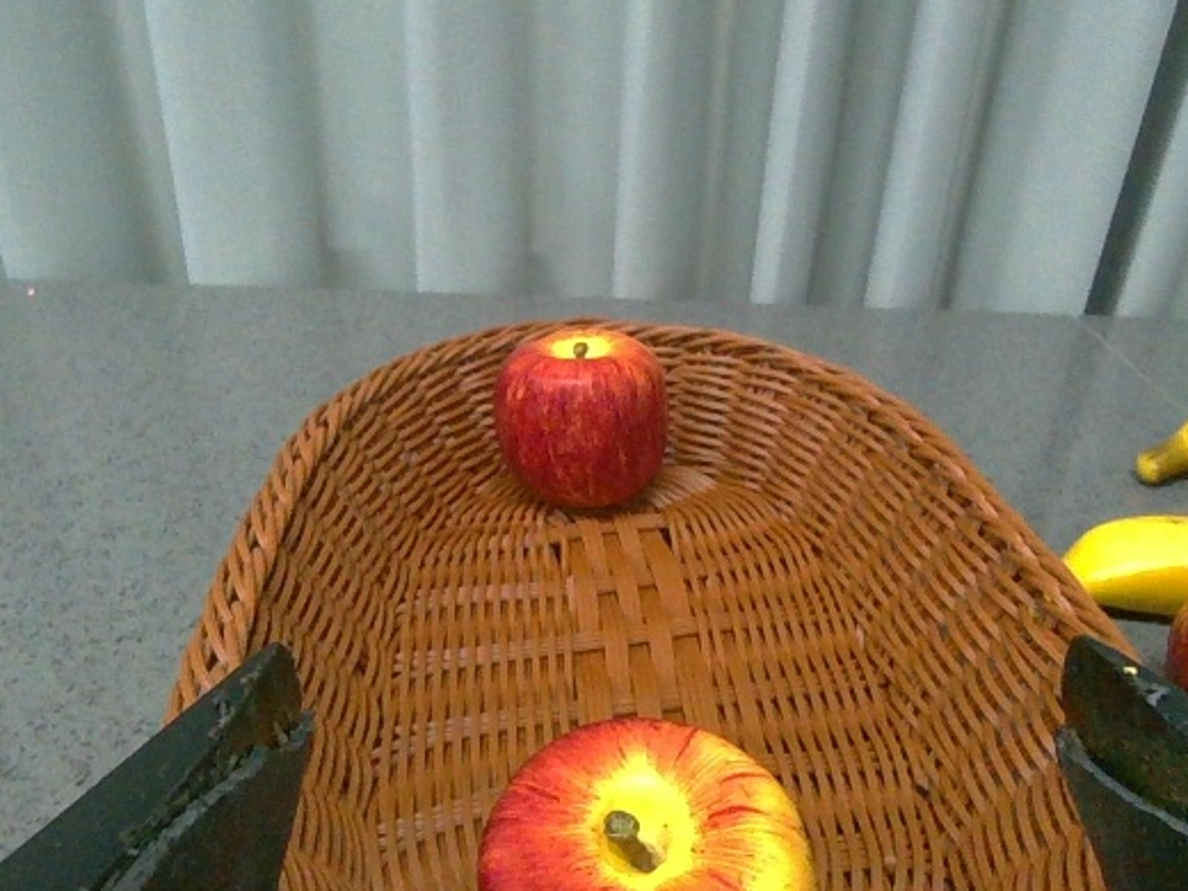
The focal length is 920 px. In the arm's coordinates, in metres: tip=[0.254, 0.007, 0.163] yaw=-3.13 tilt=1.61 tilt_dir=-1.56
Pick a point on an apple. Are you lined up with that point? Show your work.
Apple: at (645, 871)
Spot straight below the gripper: below the image
Offset right in the image ≈ 0.006 m
Offset up in the image ≈ 0.037 m
Image right, in the arm's axes = (cos(yaw), sin(yaw)) = (cos(-3.13), sin(-3.13)) = (-1.000, -0.012)
Image up, in the arm's axes = (-sin(yaw), cos(yaw)) = (0.012, -1.000)
Move = offset right * image right + offset up * image up = 0.006 * (-1.000, -0.012) + 0.037 * (0.012, -1.000) = (-0.006, -0.037) m
Target = tip + move = (0.254, 0.007) + (-0.006, -0.037) = (0.248, -0.030) m
Distance to move = sqrt((-0.006)^2 + (-0.037)^2) = 0.037 m
Lined up (within 0.02 m)? 0.037 >= 0.02, so no
